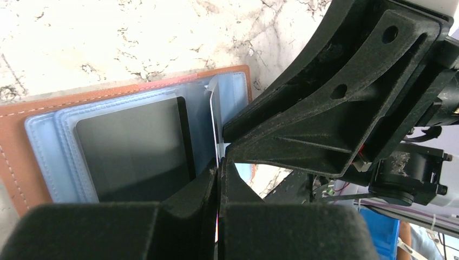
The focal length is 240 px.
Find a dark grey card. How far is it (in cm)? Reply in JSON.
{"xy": [134, 139], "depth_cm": 12.6}
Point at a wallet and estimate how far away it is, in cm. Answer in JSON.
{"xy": [48, 155], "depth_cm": 9.6}
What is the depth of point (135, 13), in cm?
11.6
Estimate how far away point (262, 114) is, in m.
0.166
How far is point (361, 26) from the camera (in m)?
0.138
